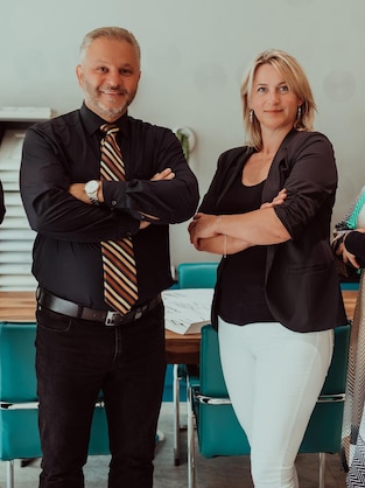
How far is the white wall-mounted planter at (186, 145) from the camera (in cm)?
460.9
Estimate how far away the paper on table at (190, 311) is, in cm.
303.9
